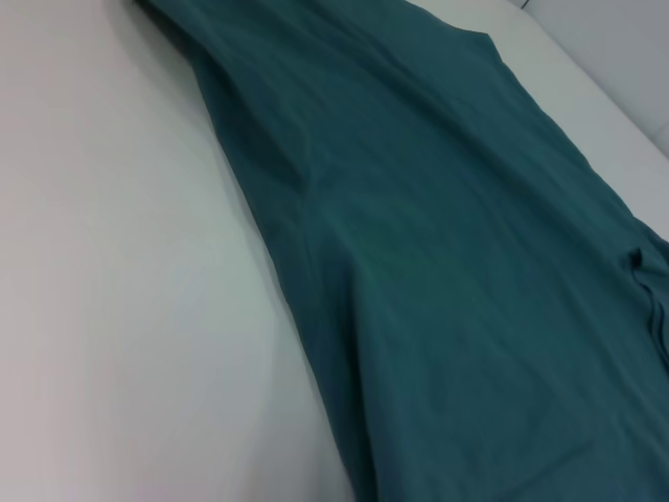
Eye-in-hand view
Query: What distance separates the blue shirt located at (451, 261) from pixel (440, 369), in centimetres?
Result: approx 9.6 centimetres
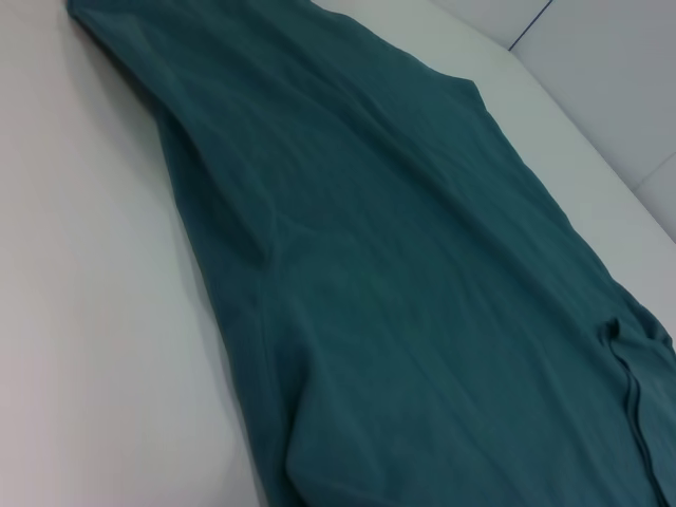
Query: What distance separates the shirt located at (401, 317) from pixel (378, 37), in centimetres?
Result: approx 45.6 centimetres
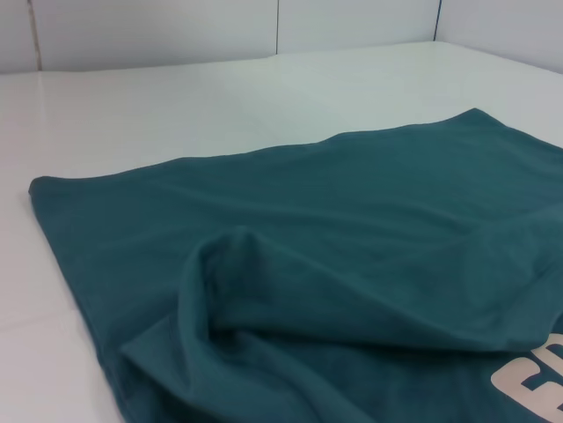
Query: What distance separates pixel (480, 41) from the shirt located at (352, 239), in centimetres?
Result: approx 80.4 centimetres
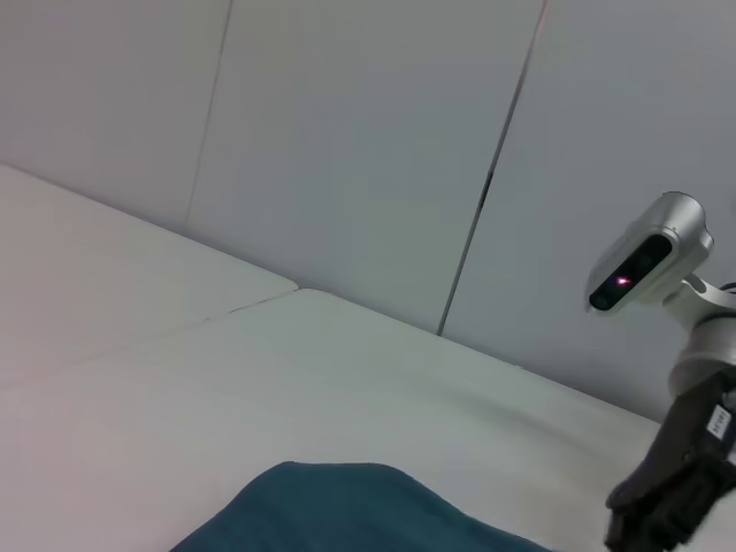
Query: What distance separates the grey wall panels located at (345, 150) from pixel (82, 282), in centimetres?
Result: approx 35.1 centimetres
